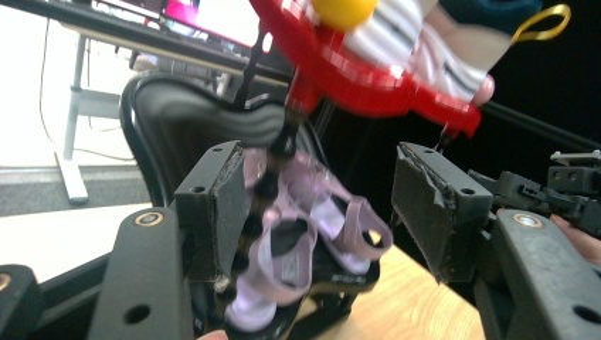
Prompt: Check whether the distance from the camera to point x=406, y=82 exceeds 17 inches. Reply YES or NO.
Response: NO.

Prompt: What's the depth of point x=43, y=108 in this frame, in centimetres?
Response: 156.9 centimetres.

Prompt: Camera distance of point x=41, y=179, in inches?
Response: 54.2 inches.

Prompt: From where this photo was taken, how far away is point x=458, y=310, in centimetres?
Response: 56.8 centimetres.

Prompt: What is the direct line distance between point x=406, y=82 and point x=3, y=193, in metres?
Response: 1.637 metres.

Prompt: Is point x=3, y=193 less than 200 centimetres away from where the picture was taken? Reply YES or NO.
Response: YES.

